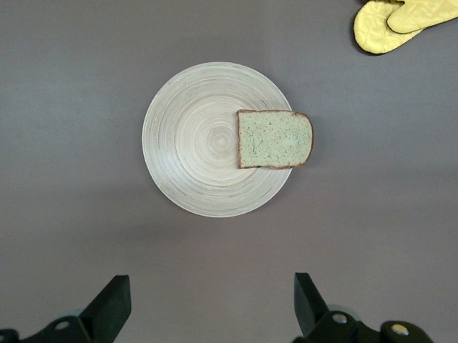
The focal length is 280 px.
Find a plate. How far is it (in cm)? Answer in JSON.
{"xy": [189, 125], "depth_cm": 55.9}
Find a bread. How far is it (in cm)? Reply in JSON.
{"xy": [275, 138], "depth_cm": 52.3}
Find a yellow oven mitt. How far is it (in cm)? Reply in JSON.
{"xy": [417, 14], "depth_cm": 50.3}
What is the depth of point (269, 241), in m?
0.601
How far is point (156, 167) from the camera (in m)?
0.551
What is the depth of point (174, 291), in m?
0.621
